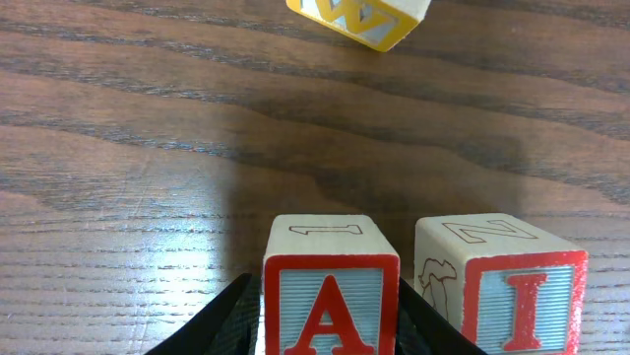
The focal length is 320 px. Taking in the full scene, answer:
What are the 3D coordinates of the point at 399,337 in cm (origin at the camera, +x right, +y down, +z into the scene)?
(1.9, 3.7, 7.4)

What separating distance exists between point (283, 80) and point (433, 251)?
63 millimetres

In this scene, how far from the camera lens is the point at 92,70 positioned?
8.6 cm

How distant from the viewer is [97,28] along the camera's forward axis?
8.5cm

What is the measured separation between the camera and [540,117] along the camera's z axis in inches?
3.82

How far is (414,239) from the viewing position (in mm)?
100

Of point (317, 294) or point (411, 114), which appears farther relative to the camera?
point (411, 114)

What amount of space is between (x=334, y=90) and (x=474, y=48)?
0.141 feet

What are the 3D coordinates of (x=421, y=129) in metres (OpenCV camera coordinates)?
(0.031, -0.014, 0.095)

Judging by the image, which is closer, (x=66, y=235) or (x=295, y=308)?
(x=295, y=308)

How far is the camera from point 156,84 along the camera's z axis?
0.088 meters

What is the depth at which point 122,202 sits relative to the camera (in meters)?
0.093

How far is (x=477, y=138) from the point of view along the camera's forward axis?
0.318ft

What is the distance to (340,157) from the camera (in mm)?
95

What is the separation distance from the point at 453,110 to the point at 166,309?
4.21 inches

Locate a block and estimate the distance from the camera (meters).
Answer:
(330,258), 0.069 meters

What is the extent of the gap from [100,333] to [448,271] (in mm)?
106
